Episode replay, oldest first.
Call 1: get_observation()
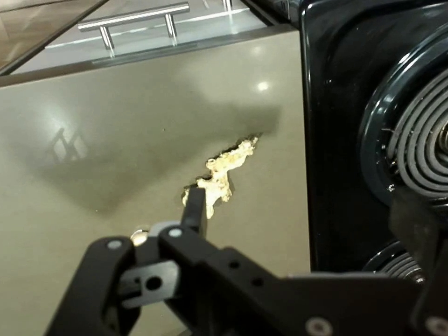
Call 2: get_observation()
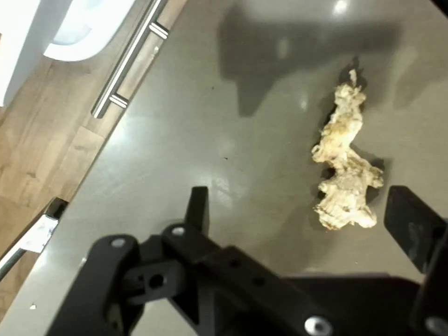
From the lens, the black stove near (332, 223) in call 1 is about 44 centimeters away.
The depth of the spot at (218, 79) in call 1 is 32 centimeters.
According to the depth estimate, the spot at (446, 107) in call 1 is 36 centimeters from the camera.
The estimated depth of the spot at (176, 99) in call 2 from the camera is 20 centimeters.
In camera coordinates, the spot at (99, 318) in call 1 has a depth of 8 centimeters.
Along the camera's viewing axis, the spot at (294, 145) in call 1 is 37 centimeters out.
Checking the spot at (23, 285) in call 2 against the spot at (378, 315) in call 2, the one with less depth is the spot at (378, 315) in call 2.
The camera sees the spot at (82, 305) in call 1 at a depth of 8 centimeters.
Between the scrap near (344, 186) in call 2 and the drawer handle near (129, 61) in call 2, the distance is 21 centimeters.
